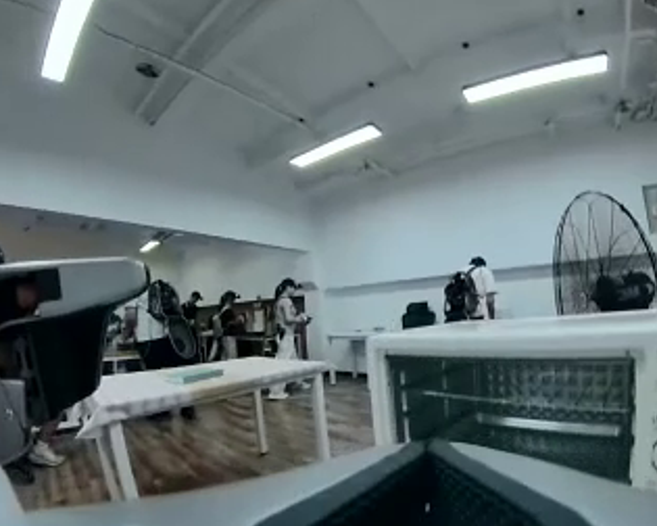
depth reading for point x=476, y=92 = 233cm
depth reading for point x=330, y=251 = 549cm
est. distance point x=261, y=314 to point x=357, y=245 = 213cm
which nearer point x=541, y=9 or point x=566, y=145 = point x=541, y=9
point x=261, y=314 range from camera = 573cm
camera range to point x=357, y=245 = 511cm
